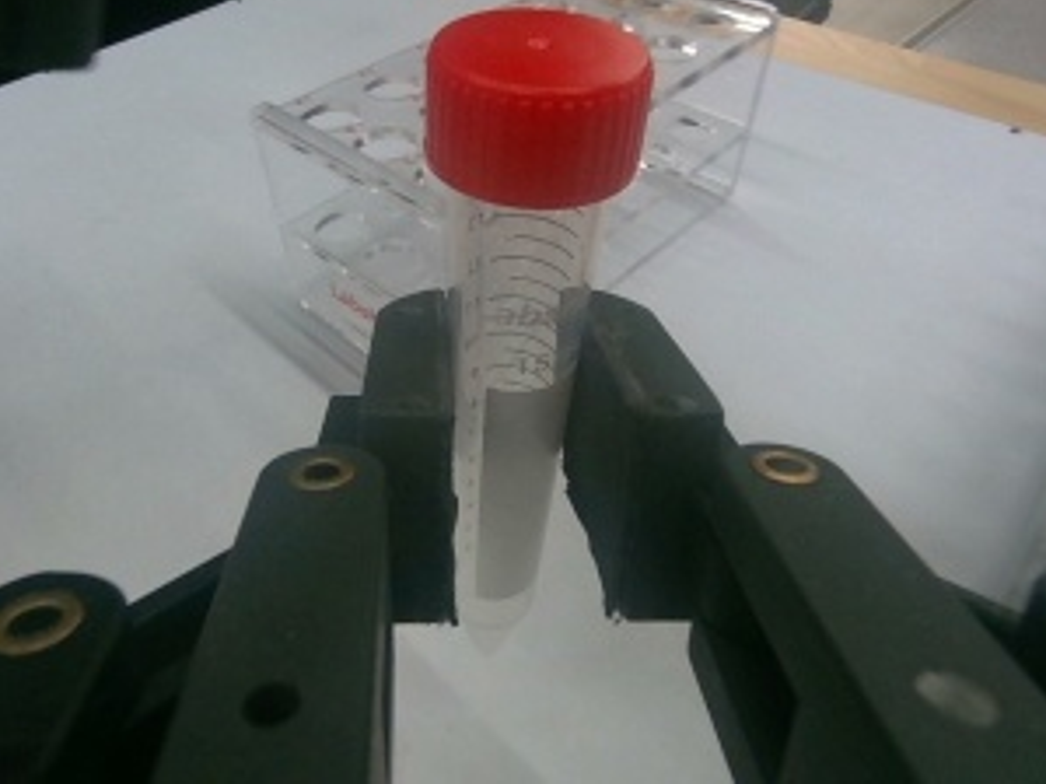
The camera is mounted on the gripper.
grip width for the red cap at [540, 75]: 2 cm
